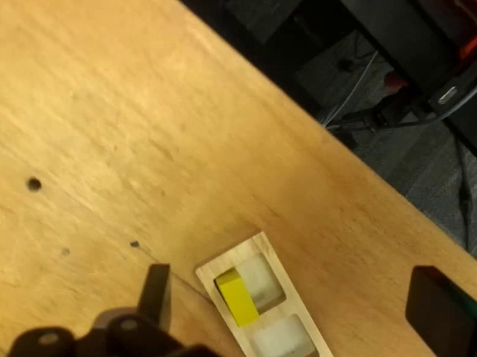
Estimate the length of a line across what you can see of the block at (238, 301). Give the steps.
Physical size ~ 3.9 cm
Endpoints: (223, 273), (250, 323)
Size in the image = sqrt((250 - 223)**2 + (323 - 273)**2) = 57 px
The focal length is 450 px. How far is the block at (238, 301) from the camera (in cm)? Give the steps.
Distance from the camera = focal length * physical size / size in the image = 450 * 3.9 / 57 = 30.8 cm
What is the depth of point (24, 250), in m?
0.303
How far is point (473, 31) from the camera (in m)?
0.414
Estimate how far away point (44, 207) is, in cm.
29.9
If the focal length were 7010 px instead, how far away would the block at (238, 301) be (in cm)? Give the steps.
Distance from the camera = focal length * physical size / size in the image = 7010 * 3.9 / 57 = 479.6 cm
